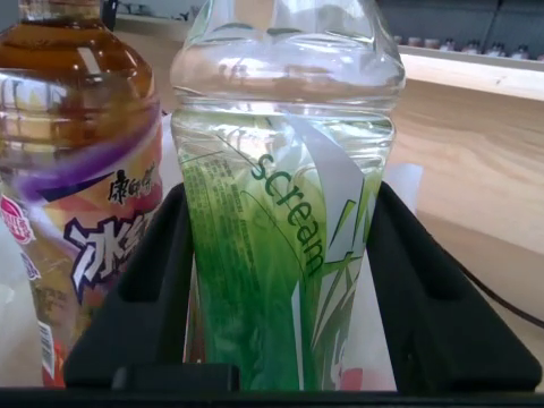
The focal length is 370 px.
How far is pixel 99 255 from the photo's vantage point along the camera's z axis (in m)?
0.135

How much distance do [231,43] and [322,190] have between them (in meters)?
0.040

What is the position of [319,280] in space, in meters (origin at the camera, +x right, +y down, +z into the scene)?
(0.012, 0.020, 0.097)

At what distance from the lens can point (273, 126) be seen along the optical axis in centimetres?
8.3

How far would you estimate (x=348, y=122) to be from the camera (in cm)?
8.5

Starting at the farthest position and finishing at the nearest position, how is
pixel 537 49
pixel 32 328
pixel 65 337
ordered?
pixel 537 49 > pixel 32 328 > pixel 65 337

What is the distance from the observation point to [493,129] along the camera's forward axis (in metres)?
0.384

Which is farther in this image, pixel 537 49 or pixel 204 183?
pixel 537 49

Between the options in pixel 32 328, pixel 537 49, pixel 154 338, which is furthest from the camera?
pixel 537 49

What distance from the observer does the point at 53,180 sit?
116mm

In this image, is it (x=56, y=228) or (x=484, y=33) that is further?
(x=484, y=33)

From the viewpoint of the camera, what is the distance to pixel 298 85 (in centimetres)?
8.3

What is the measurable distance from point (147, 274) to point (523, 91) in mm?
293

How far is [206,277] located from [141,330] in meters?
0.035

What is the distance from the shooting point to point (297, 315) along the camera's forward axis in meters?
0.099

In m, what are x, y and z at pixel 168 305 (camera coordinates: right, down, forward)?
(-0.022, 0.021, 0.077)

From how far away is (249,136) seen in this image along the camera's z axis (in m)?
0.085

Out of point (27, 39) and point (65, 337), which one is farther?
point (65, 337)

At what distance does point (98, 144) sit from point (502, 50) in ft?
6.542

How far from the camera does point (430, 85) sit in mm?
403

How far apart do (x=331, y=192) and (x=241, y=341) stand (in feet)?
0.165

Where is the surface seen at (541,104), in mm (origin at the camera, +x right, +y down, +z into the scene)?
(248, -92, 356)

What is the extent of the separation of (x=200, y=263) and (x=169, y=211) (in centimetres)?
1.7
